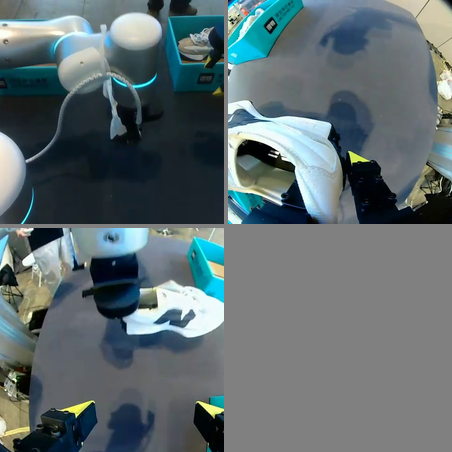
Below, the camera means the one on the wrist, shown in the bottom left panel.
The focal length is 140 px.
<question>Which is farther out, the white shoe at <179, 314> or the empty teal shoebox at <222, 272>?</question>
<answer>empty teal shoebox</answer>
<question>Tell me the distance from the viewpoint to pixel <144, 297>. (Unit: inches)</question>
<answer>11.7</answer>
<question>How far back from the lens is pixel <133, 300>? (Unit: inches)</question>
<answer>7.4</answer>
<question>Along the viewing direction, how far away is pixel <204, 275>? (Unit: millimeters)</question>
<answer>421</answer>
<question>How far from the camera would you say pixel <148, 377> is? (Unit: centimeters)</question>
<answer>39.7</answer>
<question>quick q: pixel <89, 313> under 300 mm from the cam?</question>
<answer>nope</answer>
